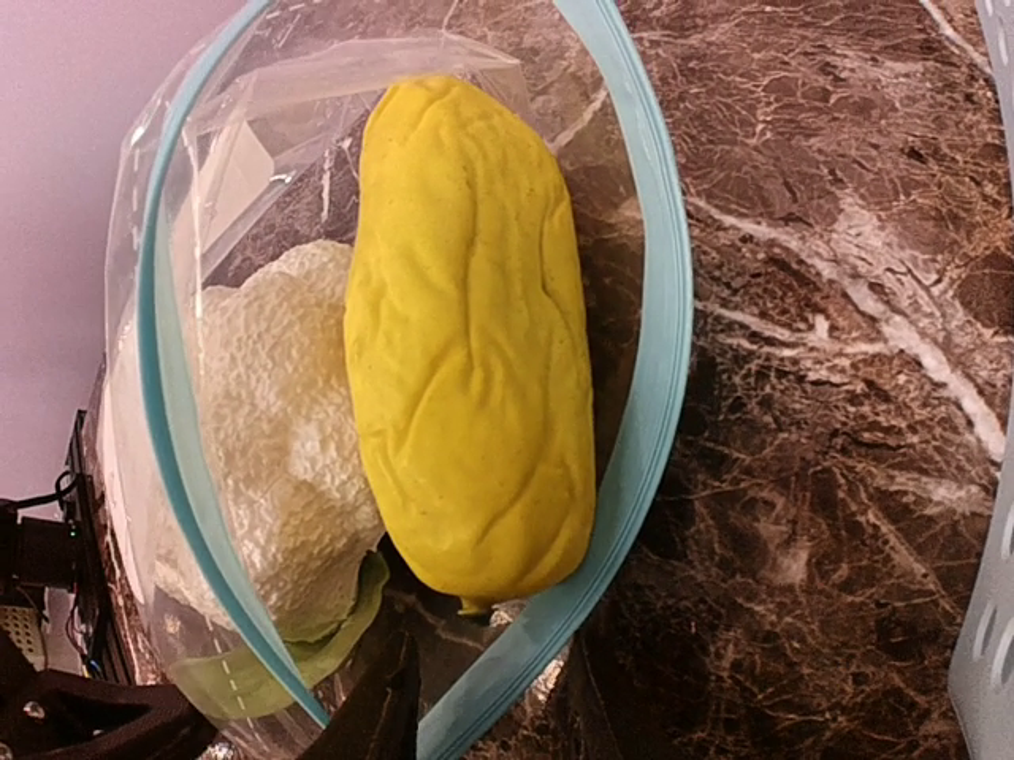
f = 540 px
How far should the jaws open to grab the yellow fruit at (466,341)?
Approx. 1.7 inches.

The white cauliflower at (297,505) to the yellow fruit at (466,341), how far?
Approx. 2.1 inches.

Need depth of the yellow fruit at (466,341) from the camera.
Approx. 3.5 inches.

